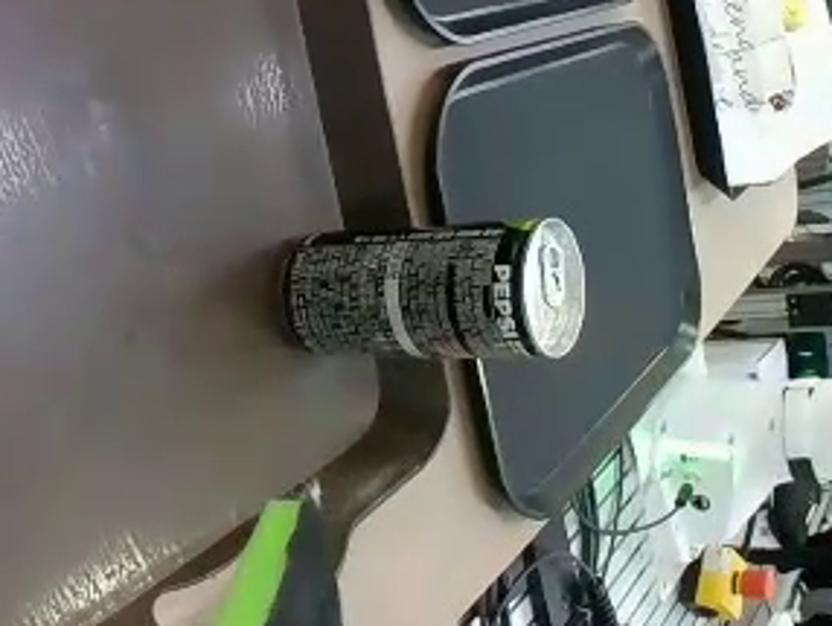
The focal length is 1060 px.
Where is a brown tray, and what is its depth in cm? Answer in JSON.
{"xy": [45, 106], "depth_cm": 33.1}
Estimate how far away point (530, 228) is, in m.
0.38
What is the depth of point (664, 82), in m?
0.82
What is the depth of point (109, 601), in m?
0.33
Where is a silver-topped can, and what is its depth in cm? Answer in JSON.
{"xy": [452, 289], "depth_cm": 38.0}
